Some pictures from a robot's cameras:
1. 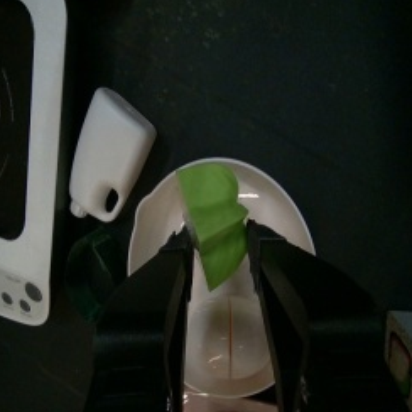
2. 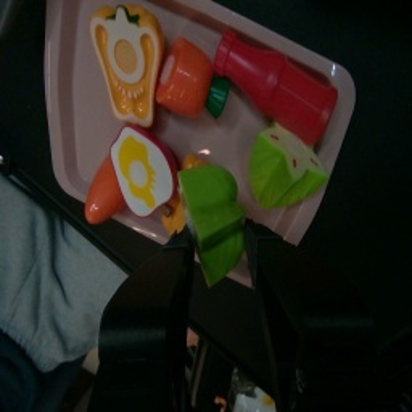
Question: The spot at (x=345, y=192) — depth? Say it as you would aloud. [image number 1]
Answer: seventeen centimetres

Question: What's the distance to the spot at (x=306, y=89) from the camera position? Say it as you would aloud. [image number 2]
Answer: fourteen centimetres

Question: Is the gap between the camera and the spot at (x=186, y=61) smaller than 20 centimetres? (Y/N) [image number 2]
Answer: Y

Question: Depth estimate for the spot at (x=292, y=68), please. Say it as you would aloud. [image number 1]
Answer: seventeen centimetres

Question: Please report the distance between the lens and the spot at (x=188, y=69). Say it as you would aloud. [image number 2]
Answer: fifteen centimetres

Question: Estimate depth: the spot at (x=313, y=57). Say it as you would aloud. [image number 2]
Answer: fourteen centimetres

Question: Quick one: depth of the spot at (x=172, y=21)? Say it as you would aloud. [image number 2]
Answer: sixteen centimetres

